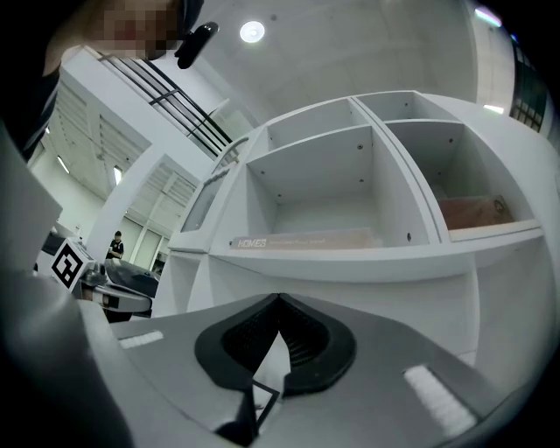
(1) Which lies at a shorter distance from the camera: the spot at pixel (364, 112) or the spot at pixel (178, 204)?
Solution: spot at pixel (364, 112)
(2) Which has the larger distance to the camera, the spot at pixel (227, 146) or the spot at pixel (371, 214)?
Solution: spot at pixel (227, 146)
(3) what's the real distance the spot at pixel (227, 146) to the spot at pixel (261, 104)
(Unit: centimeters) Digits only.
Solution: 437.5
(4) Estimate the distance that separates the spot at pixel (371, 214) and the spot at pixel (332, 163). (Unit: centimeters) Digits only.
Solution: 22.3
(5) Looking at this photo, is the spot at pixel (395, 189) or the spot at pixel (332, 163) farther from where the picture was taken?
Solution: spot at pixel (332, 163)
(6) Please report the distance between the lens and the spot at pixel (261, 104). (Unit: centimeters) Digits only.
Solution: 342.1
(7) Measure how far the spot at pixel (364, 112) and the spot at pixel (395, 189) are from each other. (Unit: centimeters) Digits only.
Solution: 31.0
